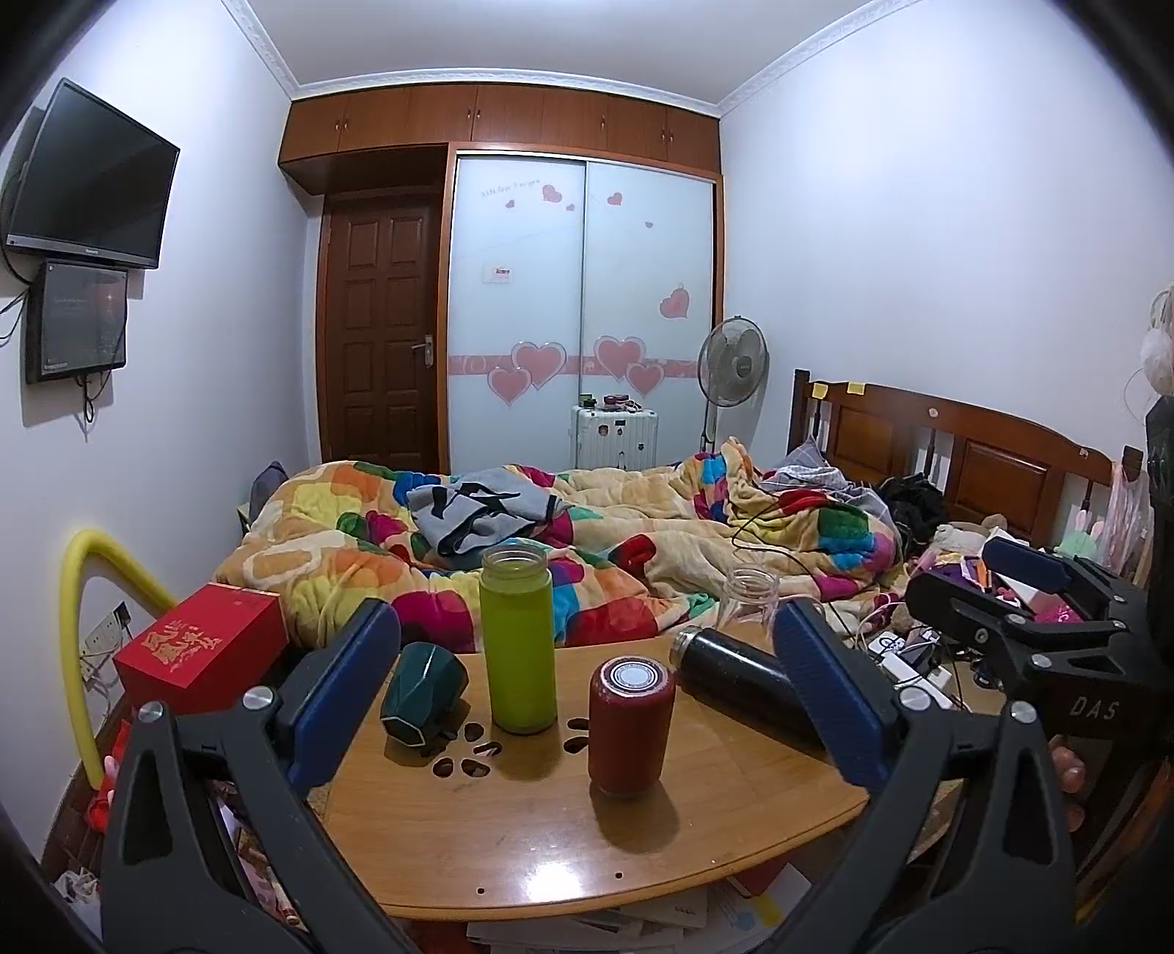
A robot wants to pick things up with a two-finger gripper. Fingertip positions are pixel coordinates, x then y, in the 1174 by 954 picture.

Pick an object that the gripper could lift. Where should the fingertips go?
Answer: [[575, 692], [690, 715]]

